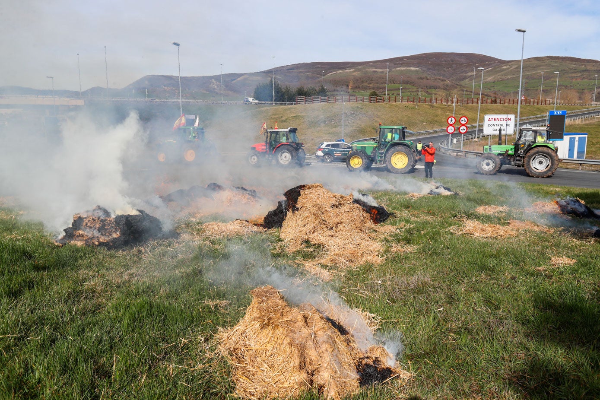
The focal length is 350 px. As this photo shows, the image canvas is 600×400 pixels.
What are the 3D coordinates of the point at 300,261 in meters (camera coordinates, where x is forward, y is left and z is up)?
(5.52, 0.00, -0.98)

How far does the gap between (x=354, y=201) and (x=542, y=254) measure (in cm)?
375

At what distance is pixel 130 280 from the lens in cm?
460

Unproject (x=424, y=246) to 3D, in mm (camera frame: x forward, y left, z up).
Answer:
(6121, -2195, -827)

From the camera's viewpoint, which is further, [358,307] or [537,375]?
[358,307]

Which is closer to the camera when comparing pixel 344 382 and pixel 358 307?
pixel 344 382

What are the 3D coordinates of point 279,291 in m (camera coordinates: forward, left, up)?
(3.79, 0.22, -1.00)

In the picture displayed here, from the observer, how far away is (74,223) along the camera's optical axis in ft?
19.9

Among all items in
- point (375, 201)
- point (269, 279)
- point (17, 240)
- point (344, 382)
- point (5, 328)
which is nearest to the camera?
point (344, 382)

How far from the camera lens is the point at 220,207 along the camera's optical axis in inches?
366

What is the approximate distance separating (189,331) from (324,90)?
50550 millimetres

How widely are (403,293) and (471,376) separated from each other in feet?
4.83

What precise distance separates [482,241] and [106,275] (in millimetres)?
6176

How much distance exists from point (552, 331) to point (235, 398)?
10.2ft

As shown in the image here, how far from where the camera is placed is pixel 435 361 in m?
3.07

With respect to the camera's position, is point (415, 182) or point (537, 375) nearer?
point (537, 375)

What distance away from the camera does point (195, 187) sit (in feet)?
33.0

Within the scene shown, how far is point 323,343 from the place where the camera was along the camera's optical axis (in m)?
2.86

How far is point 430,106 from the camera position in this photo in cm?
6216

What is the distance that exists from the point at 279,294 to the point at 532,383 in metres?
2.29

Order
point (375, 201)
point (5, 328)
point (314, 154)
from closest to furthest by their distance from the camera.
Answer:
point (5, 328) → point (375, 201) → point (314, 154)

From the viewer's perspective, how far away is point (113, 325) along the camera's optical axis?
11.2 feet

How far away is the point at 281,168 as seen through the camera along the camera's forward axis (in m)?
19.0
